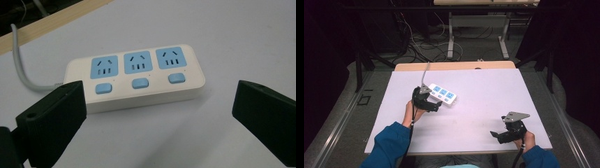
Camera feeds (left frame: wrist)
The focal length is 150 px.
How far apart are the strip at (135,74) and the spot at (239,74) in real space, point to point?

14.4 cm

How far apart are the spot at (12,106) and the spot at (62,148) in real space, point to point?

19.0 cm

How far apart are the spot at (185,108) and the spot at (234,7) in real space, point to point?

24.3 cm

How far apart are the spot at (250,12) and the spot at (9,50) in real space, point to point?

45.4 cm

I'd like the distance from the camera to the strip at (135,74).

18.2 cm

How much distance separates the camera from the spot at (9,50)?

27.6 cm

